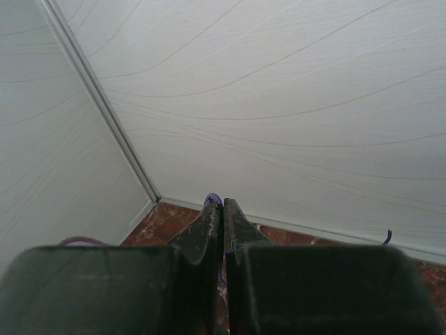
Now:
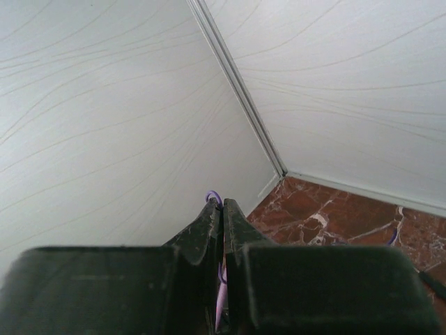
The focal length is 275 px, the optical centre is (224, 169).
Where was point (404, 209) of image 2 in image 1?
[261, 226]
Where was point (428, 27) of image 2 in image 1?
[264, 72]
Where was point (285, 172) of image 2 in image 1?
[158, 197]
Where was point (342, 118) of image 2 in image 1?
[206, 145]
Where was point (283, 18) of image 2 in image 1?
[146, 45]
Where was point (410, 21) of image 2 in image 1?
[251, 65]
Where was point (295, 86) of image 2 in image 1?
[162, 112]
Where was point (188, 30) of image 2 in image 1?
[40, 40]
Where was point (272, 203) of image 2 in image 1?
[144, 231]
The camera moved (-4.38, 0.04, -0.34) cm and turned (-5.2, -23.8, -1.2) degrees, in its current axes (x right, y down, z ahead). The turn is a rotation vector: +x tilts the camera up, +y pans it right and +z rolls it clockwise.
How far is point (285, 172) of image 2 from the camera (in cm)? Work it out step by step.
Match in image 1: (158, 197)
Lens distortion: small
Without the rotation = (158, 197) rotated by (5.2, 23.8, 1.2) degrees = (274, 171)
Parallax in x = 274 - 285 = -11 px
Pixels from centre = 274 - 224 = 50 px
Depth = (focal length * move right - pixels from centre * move ahead) / parallax = (275 * (-4.38) - 50 * (-0.34)) / (-11) = (-1204.5 - (-17)) / (-11) = -1187.5 / (-11) = 108.0 cm
